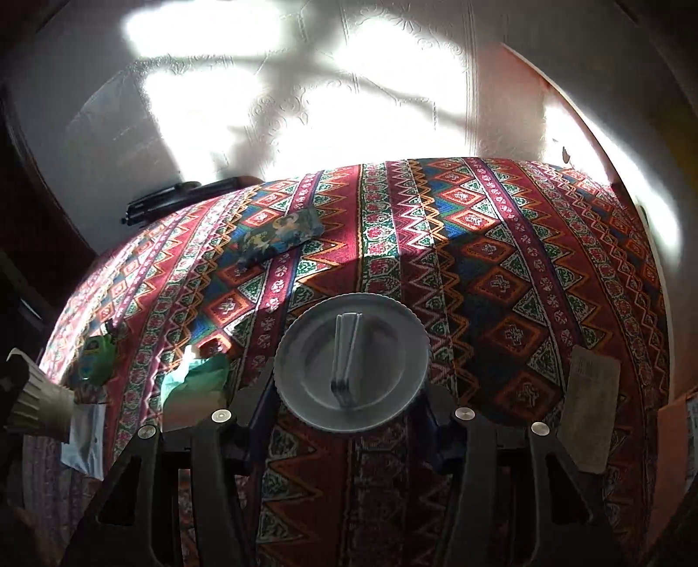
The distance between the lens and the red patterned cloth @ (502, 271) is 17.5 centimetres.
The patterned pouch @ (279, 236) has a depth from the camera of 23.4 centimetres.
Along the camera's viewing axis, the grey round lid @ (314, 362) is 9.3 centimetres out.
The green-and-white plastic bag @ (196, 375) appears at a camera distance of 16.6 centimetres.
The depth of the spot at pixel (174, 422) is 13.7 centimetres.
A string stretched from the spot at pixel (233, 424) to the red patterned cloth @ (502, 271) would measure 19.3 centimetres.
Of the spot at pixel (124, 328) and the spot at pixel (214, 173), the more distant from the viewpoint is the spot at pixel (214, 173).
